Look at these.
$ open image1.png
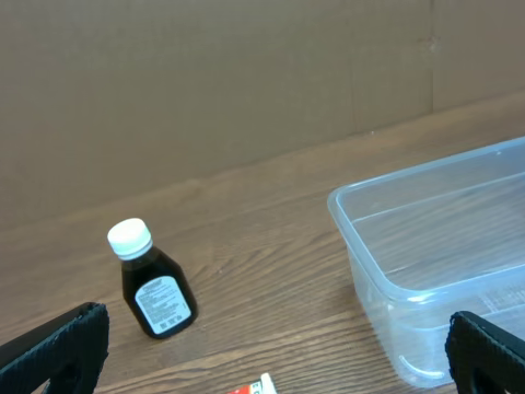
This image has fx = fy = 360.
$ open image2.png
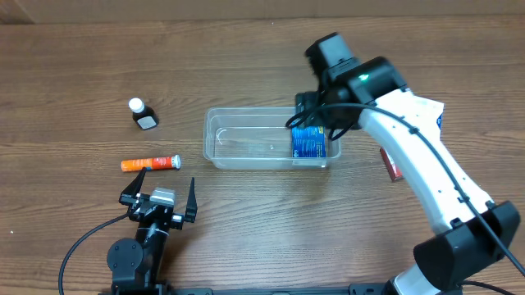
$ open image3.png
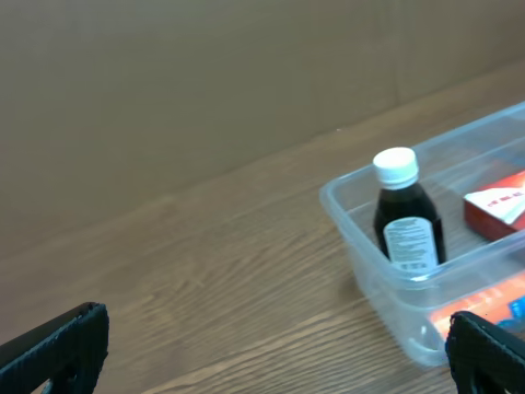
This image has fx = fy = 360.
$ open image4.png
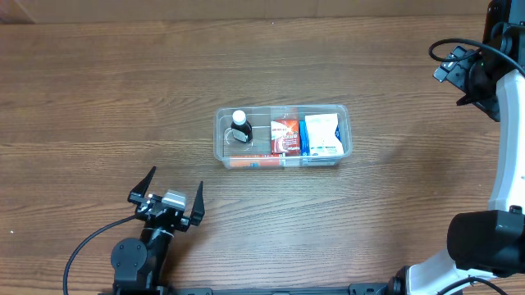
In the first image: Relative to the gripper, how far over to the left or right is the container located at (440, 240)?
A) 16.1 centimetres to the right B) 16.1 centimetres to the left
A
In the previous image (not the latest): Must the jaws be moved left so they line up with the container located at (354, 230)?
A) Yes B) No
B
